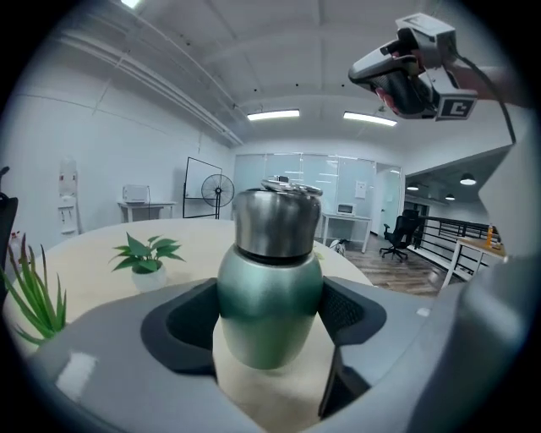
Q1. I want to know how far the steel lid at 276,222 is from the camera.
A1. 8.8cm

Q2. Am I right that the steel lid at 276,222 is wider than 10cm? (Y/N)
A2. N

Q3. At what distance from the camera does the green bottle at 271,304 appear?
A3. 8.6cm

